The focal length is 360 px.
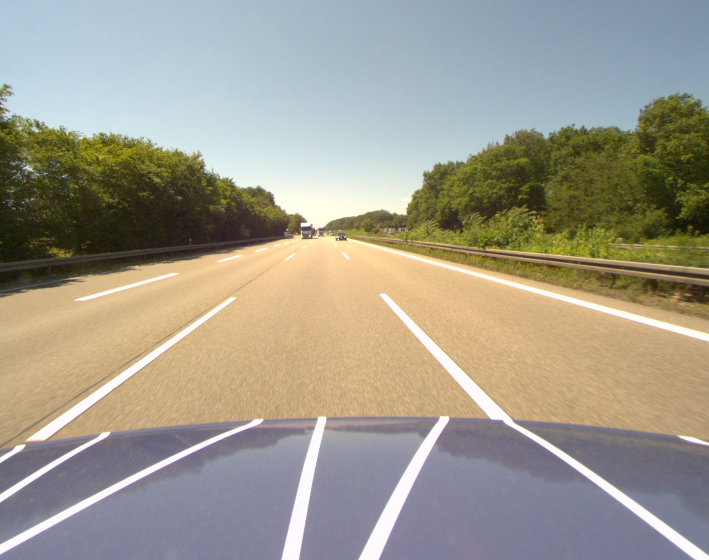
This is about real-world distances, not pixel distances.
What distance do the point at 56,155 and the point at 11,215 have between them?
3.09 m

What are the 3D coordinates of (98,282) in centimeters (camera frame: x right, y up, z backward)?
(-958, -11, -1270)

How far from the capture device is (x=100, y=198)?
16213 millimetres

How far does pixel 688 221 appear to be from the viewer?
42793mm

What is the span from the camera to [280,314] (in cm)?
747

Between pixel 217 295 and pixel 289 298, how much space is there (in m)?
2.18

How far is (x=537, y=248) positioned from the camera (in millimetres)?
12164

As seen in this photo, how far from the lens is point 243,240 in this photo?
47971mm

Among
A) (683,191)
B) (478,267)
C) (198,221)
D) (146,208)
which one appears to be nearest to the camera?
(478,267)

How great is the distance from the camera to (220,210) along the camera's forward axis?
3912 cm

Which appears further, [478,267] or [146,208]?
[146,208]

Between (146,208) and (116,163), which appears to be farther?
(146,208)

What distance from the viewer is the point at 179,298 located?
941cm

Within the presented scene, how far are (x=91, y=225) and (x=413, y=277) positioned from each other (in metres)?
18.9

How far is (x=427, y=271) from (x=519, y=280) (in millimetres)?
3464

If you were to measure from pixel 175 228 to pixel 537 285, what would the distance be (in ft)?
96.8

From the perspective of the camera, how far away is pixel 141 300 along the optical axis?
29.7 ft

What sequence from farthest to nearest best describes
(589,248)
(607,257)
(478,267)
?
(478,267), (589,248), (607,257)

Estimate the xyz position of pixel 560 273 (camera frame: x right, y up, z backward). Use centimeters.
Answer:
(577, 25, -1092)

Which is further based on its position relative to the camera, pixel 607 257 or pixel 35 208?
pixel 35 208

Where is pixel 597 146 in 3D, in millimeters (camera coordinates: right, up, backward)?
(33407, 18757, -51666)

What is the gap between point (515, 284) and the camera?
1072 centimetres

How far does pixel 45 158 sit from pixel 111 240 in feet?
24.9
